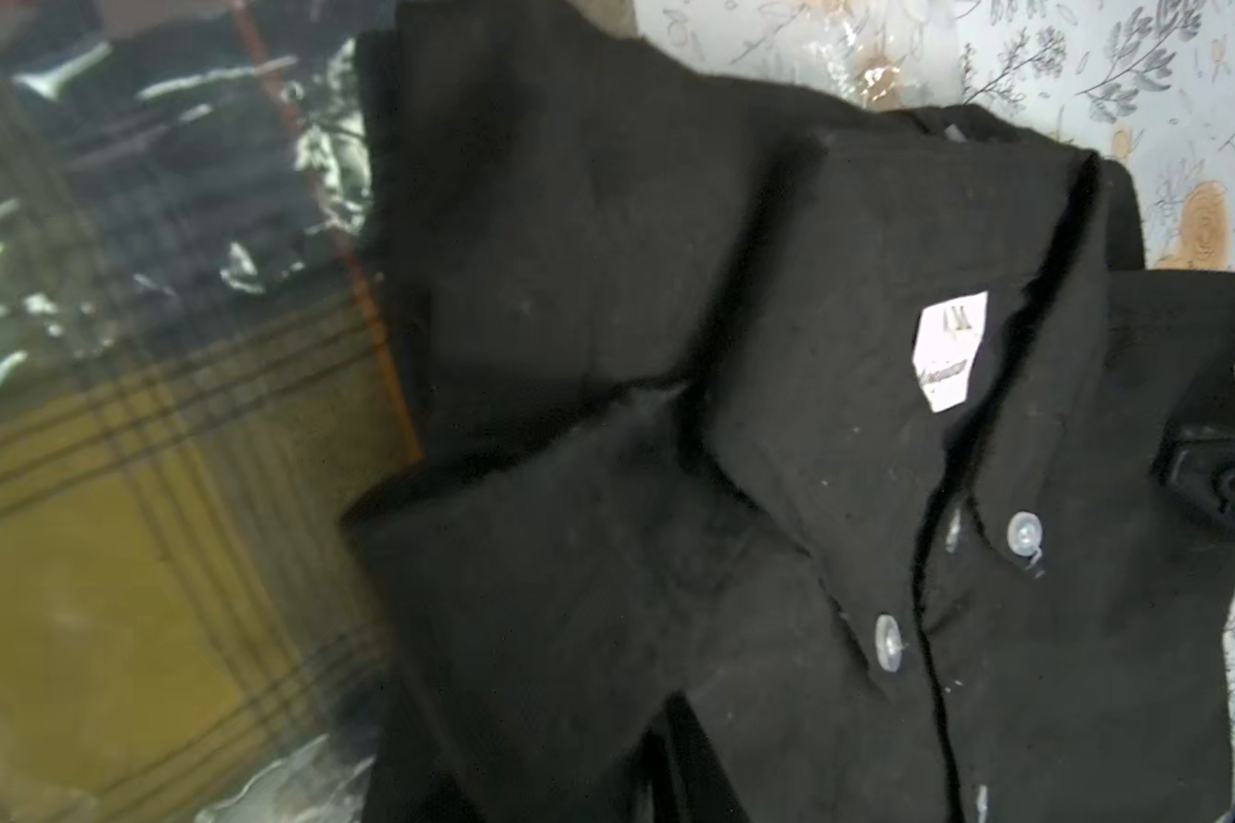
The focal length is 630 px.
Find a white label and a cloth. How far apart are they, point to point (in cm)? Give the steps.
White label: at (951, 326), depth ≈ 15.0 cm
Cloth: at (698, 496), depth ≈ 10.7 cm
Difference across the image ≈ 7.5 cm
Depth difference = 15.0 − 10.7 = 4.3 cm
Straight-line distance = √(difference across the image² + depth difference²) = √(7.5² + 4.3²) = 8.6 cm
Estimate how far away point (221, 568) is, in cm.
8.2
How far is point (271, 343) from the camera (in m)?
0.080
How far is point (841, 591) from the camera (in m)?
0.135
